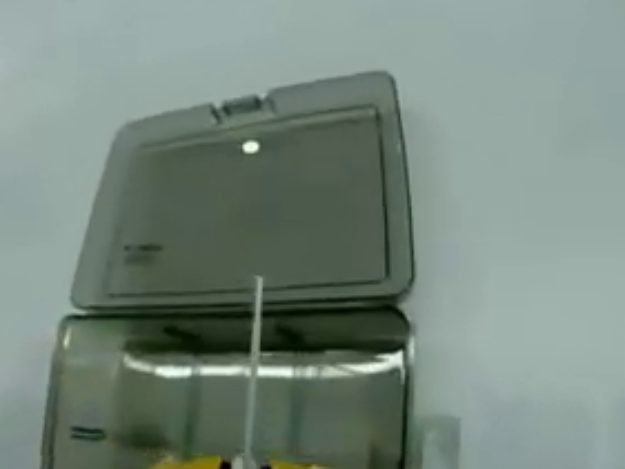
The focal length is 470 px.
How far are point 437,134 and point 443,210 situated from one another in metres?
0.043

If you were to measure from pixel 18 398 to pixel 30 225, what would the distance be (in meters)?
0.128

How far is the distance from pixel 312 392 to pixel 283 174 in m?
0.103

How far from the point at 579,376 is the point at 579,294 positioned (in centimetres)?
3.6

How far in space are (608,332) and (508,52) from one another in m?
0.162

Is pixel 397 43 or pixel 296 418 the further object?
pixel 397 43

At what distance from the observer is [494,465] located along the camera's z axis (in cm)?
16.9

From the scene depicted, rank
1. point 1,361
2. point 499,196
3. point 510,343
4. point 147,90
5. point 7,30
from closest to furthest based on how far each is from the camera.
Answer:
1. point 510,343
2. point 499,196
3. point 1,361
4. point 147,90
5. point 7,30

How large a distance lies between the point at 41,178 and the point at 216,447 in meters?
0.246

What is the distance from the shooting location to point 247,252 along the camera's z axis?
0.210 meters

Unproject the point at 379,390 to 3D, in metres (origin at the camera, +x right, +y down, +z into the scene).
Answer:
(0.030, 0.066, 0.193)

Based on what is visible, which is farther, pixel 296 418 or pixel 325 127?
pixel 325 127

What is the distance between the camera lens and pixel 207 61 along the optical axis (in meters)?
0.308

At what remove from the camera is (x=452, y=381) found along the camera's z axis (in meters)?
0.188

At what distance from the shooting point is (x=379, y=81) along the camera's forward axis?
22.1 cm

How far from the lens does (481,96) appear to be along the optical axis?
23.7cm

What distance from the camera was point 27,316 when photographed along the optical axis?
0.267 m

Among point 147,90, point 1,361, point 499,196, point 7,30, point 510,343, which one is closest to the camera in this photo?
point 510,343

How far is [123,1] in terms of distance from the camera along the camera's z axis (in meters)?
0.384

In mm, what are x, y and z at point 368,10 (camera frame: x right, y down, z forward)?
(40, -147, 285)

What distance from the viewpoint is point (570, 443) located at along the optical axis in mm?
163

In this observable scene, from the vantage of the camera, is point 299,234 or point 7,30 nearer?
point 299,234

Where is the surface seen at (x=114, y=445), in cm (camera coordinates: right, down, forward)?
(-10.1, 11.2, 21.4)
